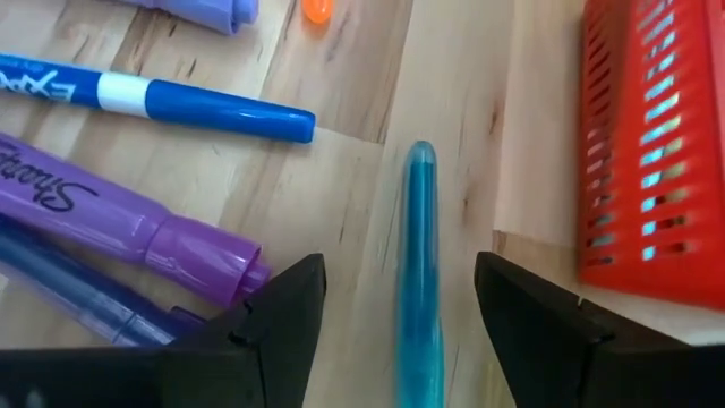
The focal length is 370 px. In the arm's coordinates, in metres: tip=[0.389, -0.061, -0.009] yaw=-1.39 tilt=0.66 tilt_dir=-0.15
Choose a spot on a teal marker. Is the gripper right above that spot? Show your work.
Teal marker: at (421, 272)
Going straight down, the gripper lands at: (405, 265)
Gap right in the picture: about 0.001 m
Gap up in the picture: about -0.003 m
Picture right, in the arm's axes = (cos(yaw), sin(yaw)) = (cos(-1.39), sin(-1.39)) = (0.180, -0.984)
Picture up, in the arm's axes = (-sin(yaw), cos(yaw)) = (0.984, 0.180)
Move = gap right * picture right + gap up * picture up = 0.001 * (0.180, -0.984) + (-0.003) * (0.984, 0.180) = (-0.003, -0.002) m
New position = tip + move = (0.389, -0.061) + (-0.003, -0.002) = (0.386, -0.063) m
Length of the move = sqrt((-0.003)^2 + (-0.002)^2) = 0.004 m
Lined up (within 0.02 m)? 0.004 < 0.02, so yes
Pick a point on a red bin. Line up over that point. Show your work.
Red bin: at (651, 149)
Going straight down, the gripper lands at: (405, 265)
Gap right in the picture: about 0.057 m
Gap up in the picture: about 0.029 m
Picture right, in the arm's axes = (cos(yaw), sin(yaw)) = (cos(-1.39), sin(-1.39)) = (0.180, -0.984)
Picture up, in the arm's axes = (-sin(yaw), cos(yaw)) = (0.984, 0.180)
Move = gap right * picture right + gap up * picture up = 0.057 * (0.180, -0.984) + 0.029 * (0.984, 0.180) = (0.039, -0.051) m
New position = tip + move = (0.389, -0.061) + (0.039, -0.051) = (0.428, -0.112) m
Length of the move = sqrt(0.039^2 + (-0.051)^2) = 0.064 m
Lined up already (within 0.02 m)? 0.064 >= 0.02, so no
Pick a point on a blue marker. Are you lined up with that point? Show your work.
Blue marker: at (171, 100)
Going straight down, the gripper lands at: (405, 265)
Gap right in the picture: about -0.067 m
Gap up in the picture: about 0.040 m
Picture right, in the arm's axes = (cos(yaw), sin(yaw)) = (cos(-1.39), sin(-1.39)) = (0.180, -0.984)
Picture up, in the arm's axes = (-sin(yaw), cos(yaw)) = (0.984, 0.180)
Move = gap right * picture right + gap up * picture up = -0.067 * (0.180, -0.984) + 0.040 * (0.984, 0.180) = (0.027, 0.073) m
New position = tip + move = (0.389, -0.061) + (0.027, 0.073) = (0.416, 0.012) m
Length of the move = sqrt(0.027^2 + 0.073^2) = 0.078 m
Lined up (within 0.02 m)? 0.078 >= 0.02, so no
